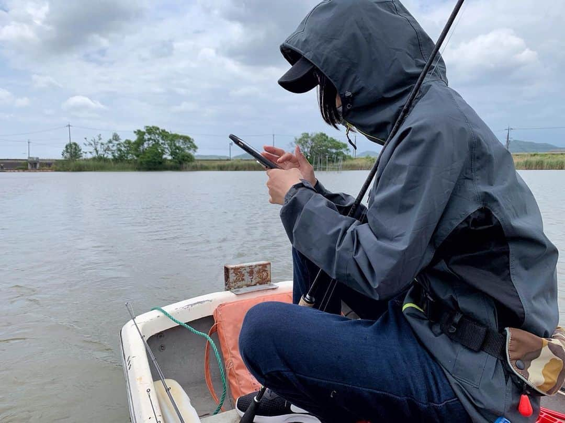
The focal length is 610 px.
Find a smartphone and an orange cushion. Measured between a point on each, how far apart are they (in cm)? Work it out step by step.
Smartphone: pixel (253, 152), depth ≈ 162.7 cm
Orange cushion: pixel (232, 345), depth ≈ 197.9 cm
Offset across the image ≈ 60.2 cm
Depth offset = 197.9 − 162.7 = 35.2 cm
Total distance = √(offset across the image² + depth offset²) = √(60.2² + 35.2²) = 69.7 cm
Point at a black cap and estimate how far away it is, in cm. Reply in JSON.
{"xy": [299, 77], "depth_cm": 137.7}
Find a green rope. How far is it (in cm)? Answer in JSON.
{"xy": [213, 347], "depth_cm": 197.5}
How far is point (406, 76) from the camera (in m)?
1.243
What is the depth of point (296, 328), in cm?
119.8
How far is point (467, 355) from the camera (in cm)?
112.4
